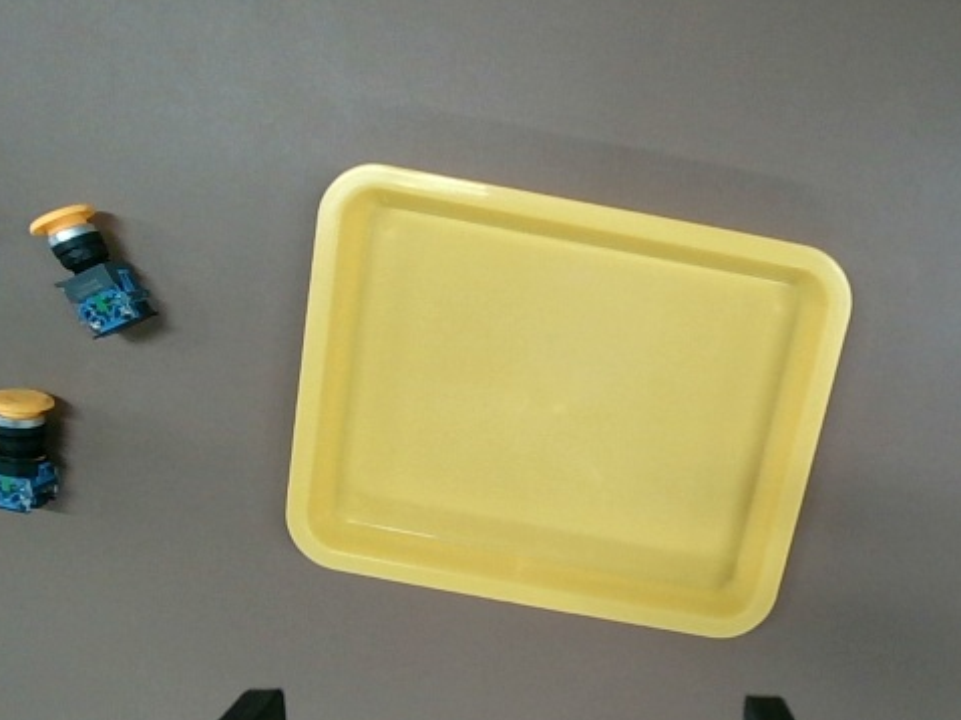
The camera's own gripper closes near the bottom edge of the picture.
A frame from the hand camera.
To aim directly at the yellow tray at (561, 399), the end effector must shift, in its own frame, up.
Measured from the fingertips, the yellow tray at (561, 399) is 37 cm away.
